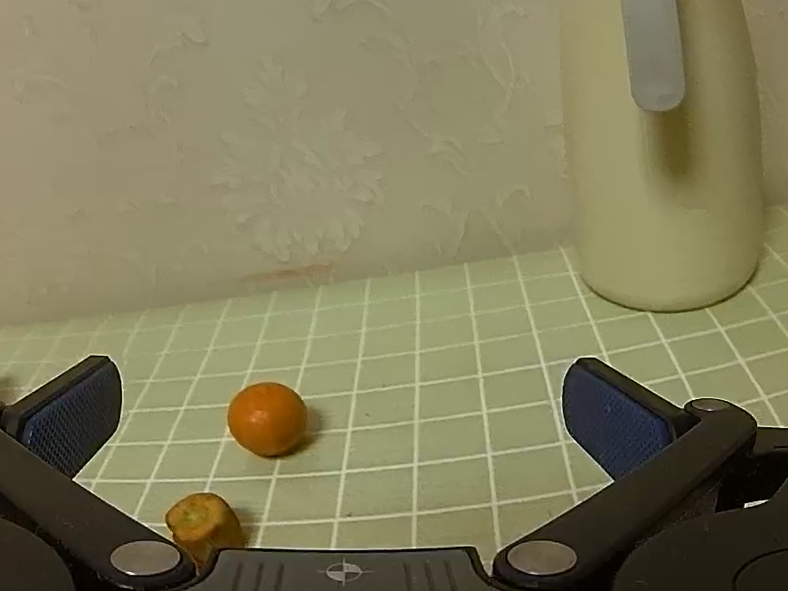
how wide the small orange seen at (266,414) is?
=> It measures about 44 millimetres.
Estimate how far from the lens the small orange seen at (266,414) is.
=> About 345 millimetres.
